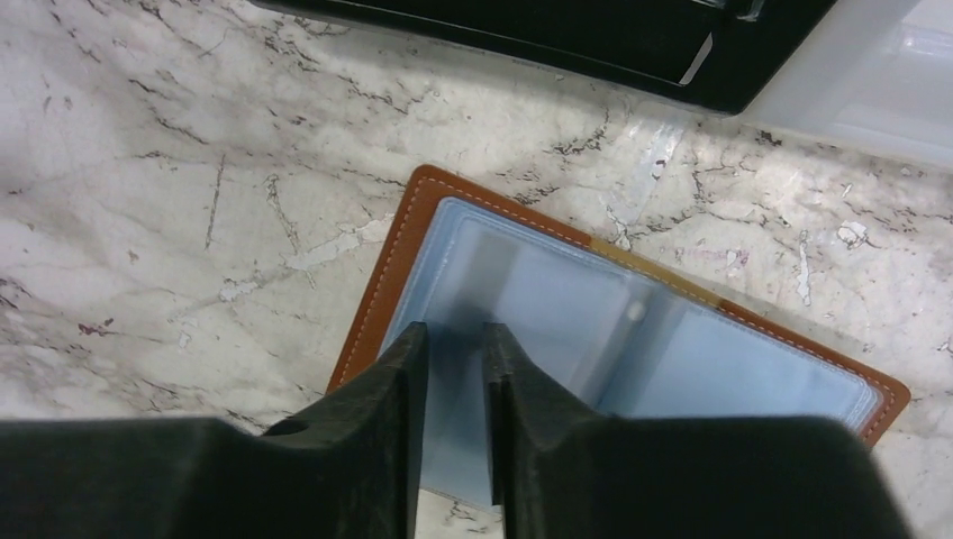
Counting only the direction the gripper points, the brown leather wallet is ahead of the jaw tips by 4 centimetres.
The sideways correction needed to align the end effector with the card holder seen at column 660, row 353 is 6 centimetres to the right.
